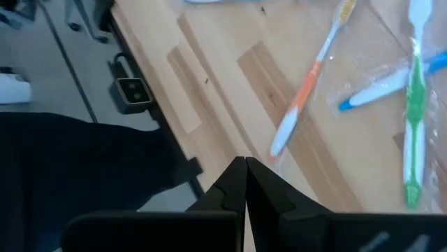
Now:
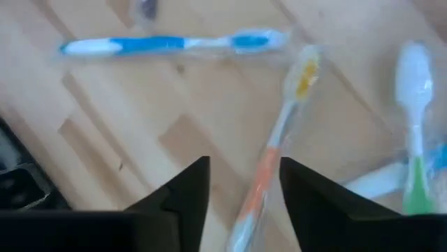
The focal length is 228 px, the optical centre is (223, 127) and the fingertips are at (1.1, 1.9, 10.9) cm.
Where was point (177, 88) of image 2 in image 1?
[258, 23]
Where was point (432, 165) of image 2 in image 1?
[429, 68]
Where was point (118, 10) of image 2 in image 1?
out of view
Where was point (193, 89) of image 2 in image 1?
[269, 24]
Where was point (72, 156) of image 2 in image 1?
[172, 75]
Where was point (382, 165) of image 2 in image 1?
[394, 71]
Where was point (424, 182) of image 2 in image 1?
[421, 78]
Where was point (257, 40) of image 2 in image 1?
out of view
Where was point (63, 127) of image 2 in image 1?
[171, 53]
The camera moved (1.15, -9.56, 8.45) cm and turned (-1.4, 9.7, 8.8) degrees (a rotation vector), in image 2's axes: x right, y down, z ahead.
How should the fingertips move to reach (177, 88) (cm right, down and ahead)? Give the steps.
Same point in image 1: (258, 23)
Lens distortion: small
Corrected for the turn = (258, 23) rotated by (1.4, -9.7, -8.8) degrees = (203, 16)
Disparity in y = 16 − 88 = -72 px
Pixels from centre = 16 − 127 = -111 px
Depth = (focal length × move down − pixels from centre × move ahead) / disparity = (228 × (-9.56) − (-111) × 8.45) / (-72) = (-2179.68 − (-937.95)) / (-72) = -1241.73 / (-72) = 17.2 cm
Right of the camera = (x − centre x) × depth / focal length = (177 − 223) × 17.2 / 228 = -3.5 cm
Down from the camera = (y − centre y) × depth / focal length = (88 − 127) × 17.2 / 228 = -2.9 cm
From the fingertips = (right, down, depth) − fingertips = (-3.5, -2.9, 17.2) − (1.1, 1.9, 10.9) = (-4.6, -4.8, 6.3) cm
Would the fingertips close on that exact spot? no
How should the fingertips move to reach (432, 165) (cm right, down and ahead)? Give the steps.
Same point in image 1: (429, 68)
Lens distortion: small
Corrected for the turn = (429, 68) rotated by (1.4, -9.7, -8.8) degrees = (359, 45)
Disparity in y = 45 − 165 = -120 px
Pixels from centre = 45 − 127 = -82 px
Depth = (focal length × move down − pixels from centre × move ahead) / disparity = (228 × (-9.56) − (-82) × 8.45) / (-120) = (-2179.68 − (-692.9)) / (-120) = -1486.78 / (-120) = 12.4 cm
Right of the camera = (x − centre x) × depth / focal length = (432 − 223) × 12.4 / 228 = 11.4 cm
Down from the camera = (y − centre y) × depth / focal length = (165 − 127) × 12.4 / 228 = 2.1 cm
From the fingertips = (right, down, depth) − fingertips = (11.4, 2.1, 12.4) − (1.1, 1.9, 10.9) = (10.3, 0.2, 1.5) cm
Would the fingertips close on that exact spot? no
